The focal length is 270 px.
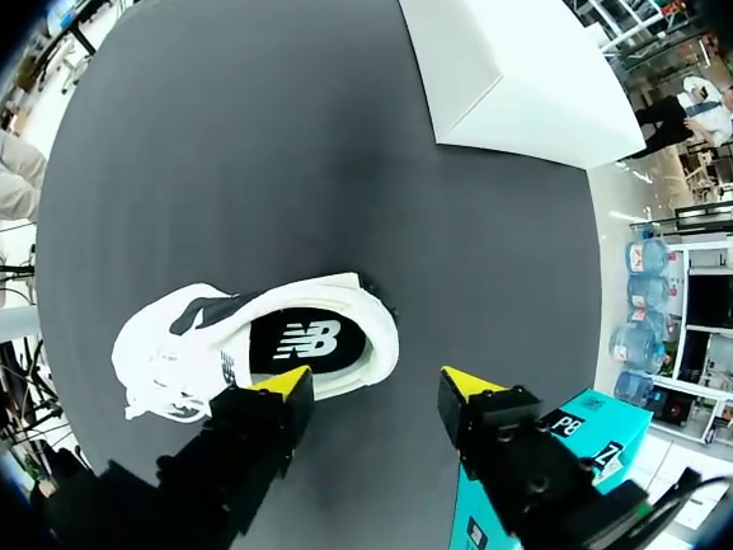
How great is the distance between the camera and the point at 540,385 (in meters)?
0.30

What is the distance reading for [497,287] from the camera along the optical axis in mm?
286

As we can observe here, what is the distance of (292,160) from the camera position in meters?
0.25

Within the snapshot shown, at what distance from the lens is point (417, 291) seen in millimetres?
269

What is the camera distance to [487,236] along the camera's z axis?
0.930ft

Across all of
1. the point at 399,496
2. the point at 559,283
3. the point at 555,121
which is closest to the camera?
the point at 555,121

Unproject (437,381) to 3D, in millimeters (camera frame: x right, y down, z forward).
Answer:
(78, 119, 274)

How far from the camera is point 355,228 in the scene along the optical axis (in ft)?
0.85

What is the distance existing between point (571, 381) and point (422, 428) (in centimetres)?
27.2

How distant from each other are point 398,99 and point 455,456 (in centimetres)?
45.8

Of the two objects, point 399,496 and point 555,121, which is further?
point 399,496

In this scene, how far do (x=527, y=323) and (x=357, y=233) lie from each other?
24.2 cm

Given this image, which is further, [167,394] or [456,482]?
[456,482]

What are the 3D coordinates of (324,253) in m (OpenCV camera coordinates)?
(-0.040, -0.021, 0.254)

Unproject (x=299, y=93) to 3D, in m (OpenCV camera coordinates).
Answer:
(-0.079, -0.207, 0.247)

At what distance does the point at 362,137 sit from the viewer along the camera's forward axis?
25.9 cm

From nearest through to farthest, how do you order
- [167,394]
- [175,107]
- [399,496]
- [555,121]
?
1. [167,394]
2. [555,121]
3. [175,107]
4. [399,496]

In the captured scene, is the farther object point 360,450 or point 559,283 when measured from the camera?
point 559,283

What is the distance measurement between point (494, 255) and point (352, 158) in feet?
0.64

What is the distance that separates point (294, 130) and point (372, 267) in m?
0.17

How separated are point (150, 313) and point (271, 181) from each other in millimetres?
176

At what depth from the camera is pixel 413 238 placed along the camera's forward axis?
26.9 centimetres

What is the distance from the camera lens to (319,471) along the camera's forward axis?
0.25 meters
